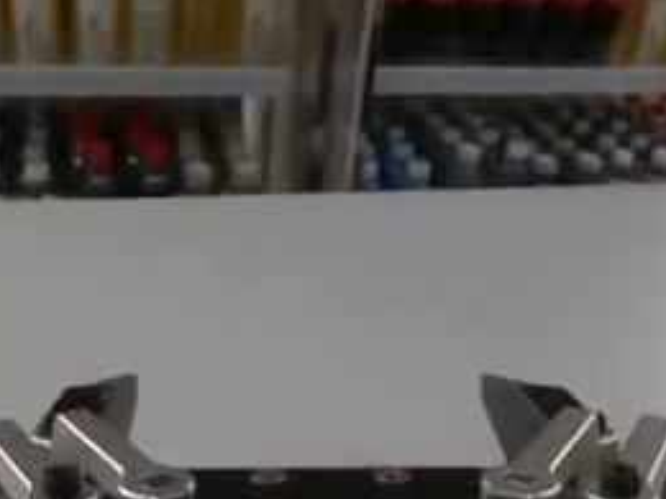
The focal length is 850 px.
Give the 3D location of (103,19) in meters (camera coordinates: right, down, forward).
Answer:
(-0.291, -0.291, 1.031)

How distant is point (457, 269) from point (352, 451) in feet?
0.638

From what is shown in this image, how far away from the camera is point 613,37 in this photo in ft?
4.288

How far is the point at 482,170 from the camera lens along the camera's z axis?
4.415 ft

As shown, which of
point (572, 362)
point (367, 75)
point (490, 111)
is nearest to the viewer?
point (572, 362)

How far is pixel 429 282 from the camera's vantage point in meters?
0.544

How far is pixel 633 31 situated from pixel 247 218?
94.6cm

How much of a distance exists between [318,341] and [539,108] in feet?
3.886

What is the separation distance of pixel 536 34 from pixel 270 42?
1.350ft

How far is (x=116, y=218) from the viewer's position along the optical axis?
561mm

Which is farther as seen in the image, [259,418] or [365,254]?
[365,254]

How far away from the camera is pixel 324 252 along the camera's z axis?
1.840 ft

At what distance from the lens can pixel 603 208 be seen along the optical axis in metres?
0.675

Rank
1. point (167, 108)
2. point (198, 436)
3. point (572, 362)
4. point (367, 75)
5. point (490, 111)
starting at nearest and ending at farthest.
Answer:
point (198, 436)
point (572, 362)
point (367, 75)
point (167, 108)
point (490, 111)

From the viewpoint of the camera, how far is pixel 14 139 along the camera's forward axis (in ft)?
3.884

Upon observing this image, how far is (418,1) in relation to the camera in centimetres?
116.6

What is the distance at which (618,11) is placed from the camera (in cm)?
127.9

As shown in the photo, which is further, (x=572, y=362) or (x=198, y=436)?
(x=572, y=362)

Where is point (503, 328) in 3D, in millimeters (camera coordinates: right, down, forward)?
(99, 46, 512)

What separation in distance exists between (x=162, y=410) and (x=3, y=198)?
78.6 cm

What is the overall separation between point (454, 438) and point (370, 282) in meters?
0.137

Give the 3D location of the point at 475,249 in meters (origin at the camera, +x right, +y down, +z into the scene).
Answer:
(0.096, -0.001, 0.593)

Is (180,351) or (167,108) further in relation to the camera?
(167,108)
